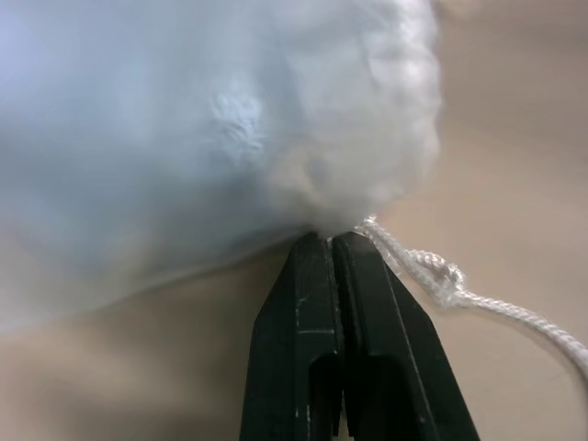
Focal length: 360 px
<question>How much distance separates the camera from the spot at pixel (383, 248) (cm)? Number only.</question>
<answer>9.7</answer>
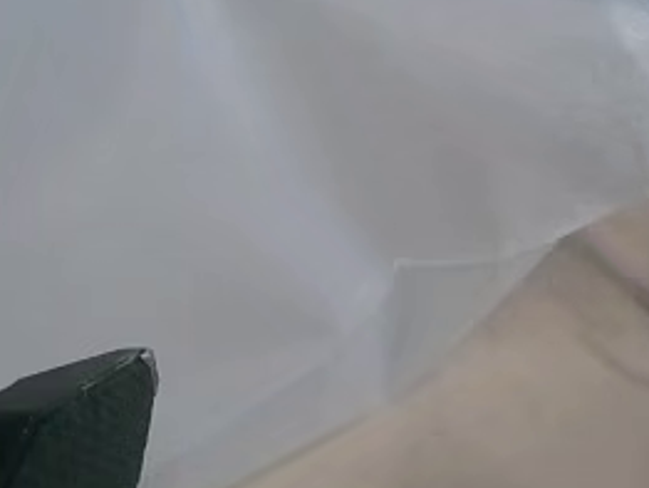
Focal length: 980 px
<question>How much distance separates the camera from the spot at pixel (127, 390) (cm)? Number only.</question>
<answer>9.6</answer>
